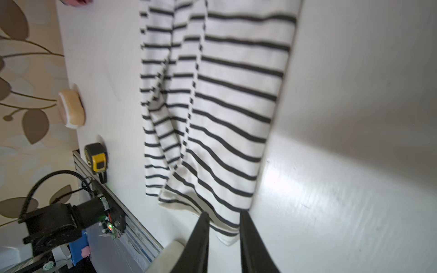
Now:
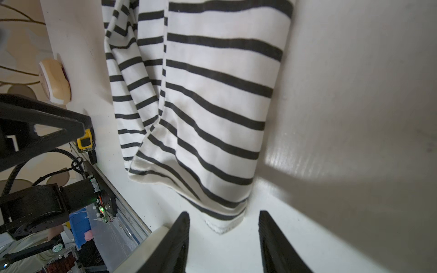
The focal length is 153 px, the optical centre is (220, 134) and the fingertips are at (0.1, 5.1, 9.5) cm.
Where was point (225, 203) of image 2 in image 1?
[231, 225]
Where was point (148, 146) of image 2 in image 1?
[173, 181]
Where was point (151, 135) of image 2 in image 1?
[176, 173]
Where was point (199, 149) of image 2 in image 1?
[214, 188]
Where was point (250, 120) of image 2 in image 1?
[248, 175]
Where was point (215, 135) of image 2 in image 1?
[226, 181]
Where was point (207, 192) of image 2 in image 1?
[219, 217]
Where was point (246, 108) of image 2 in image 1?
[245, 168]
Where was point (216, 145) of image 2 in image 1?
[226, 187]
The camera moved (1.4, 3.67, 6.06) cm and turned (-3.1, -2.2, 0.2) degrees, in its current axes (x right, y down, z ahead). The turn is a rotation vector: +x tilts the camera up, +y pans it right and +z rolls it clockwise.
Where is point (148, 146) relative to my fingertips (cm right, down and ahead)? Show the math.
Same point in image 1: (173, 181)
Lens distortion: small
Without the rotation = (173, 181) rotated by (3.1, 2.2, -0.2) degrees = (180, 172)
Disparity in x = 180 − 148 = 32 px
Pixels from centre = 180 − 220 = -40 px
Depth = (focal length × move right − pixels from centre × move ahead) / disparity = (153 × 1.4 − (-40) × 6.06) / 32 = (214.2 − (-242.4)) / 32 = 456.6 / 32 = 14.3 cm
Right of the camera = (x − centre x) × depth / focal length = (148 − 220) × 14.3 / 153 = -6.7 cm
Down from the camera = (y − centre y) × depth / focal length = (146 − 134) × 14.3 / 153 = 1.1 cm
Offset = (right, down, depth) − fingertips = (-6.7, 1.1, 14.3) − (0.1, 5.1, 9.5) = (-6.8, -4.0, 4.8) cm
Is that point where the fingertips would close? no
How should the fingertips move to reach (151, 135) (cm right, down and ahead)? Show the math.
Same point in image 1: (176, 173)
Lens distortion: small
Without the rotation = (176, 173) rotated by (3.1, 2.2, -0.2) degrees = (183, 164)
Disparity in x = 183 − 151 = 32 px
Pixels from centre = 183 − 220 = -37 px
Depth = (focal length × move right − pixels from centre × move ahead) / disparity = (153 × 1.4 − (-37) × 6.06) / 32 = (214.2 − (-224.22)) / 32 = 438.42 / 32 = 13.7 cm
Right of the camera = (x − centre x) × depth / focal length = (151 − 220) × 13.7 / 153 = -6.2 cm
Down from the camera = (y − centre y) × depth / focal length = (135 − 134) × 13.7 / 153 = 0.1 cm
Offset = (right, down, depth) − fingertips = (-6.2, 0.1, 13.7) − (0.1, 5.1, 9.5) = (-6.3, -5.0, 4.2) cm
Is that point where the fingertips would close? no
